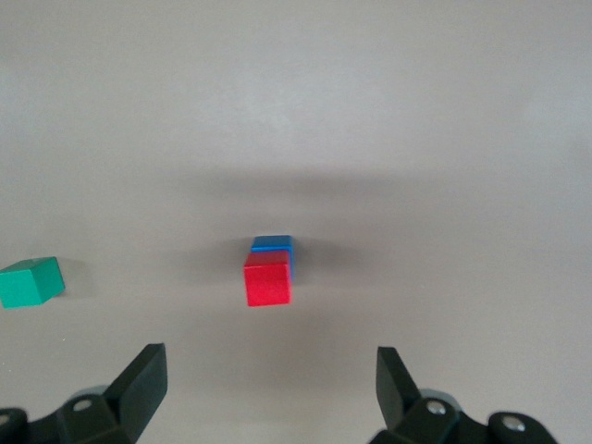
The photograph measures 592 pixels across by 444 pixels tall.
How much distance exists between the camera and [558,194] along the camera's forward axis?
1.551 feet

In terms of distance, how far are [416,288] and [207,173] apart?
32.5 cm

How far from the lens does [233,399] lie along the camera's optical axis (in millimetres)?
538

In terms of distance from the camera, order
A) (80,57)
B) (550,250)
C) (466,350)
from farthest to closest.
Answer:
1. (466,350)
2. (550,250)
3. (80,57)

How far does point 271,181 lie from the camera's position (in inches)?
18.28

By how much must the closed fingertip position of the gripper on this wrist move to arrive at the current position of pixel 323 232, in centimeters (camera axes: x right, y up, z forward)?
(4.4, 4.7, 31.7)

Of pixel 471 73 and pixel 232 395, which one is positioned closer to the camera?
pixel 471 73

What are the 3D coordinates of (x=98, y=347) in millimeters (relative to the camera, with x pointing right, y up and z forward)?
(-291, -180, 516)

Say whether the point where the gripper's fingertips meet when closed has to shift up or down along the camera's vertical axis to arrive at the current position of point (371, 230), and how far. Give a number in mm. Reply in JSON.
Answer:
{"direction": "up", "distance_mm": 50}

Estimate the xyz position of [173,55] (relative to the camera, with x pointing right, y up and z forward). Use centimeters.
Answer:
(-15.0, 20.3, 42.7)

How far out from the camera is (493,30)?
426mm

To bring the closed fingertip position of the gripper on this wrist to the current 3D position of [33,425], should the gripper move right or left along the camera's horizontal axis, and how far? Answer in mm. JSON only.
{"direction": "left", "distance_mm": 65}

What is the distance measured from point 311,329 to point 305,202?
0.185 m

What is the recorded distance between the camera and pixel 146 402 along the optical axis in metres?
0.131

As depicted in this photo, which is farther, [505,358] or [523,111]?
[505,358]

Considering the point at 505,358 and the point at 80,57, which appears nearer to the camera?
the point at 80,57

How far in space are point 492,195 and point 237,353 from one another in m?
0.417

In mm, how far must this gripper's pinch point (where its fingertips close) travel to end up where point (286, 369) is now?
396

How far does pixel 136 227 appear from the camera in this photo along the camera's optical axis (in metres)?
0.476

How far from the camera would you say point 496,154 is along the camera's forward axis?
46.0 cm

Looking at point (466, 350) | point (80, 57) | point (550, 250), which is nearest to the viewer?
point (80, 57)

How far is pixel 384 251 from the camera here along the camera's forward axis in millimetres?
488

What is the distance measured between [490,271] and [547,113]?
217mm

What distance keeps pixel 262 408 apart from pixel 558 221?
1.644 ft

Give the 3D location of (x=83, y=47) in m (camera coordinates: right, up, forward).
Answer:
(-0.257, 0.211, 0.424)

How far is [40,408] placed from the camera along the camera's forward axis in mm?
537

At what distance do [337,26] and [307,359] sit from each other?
44.7cm
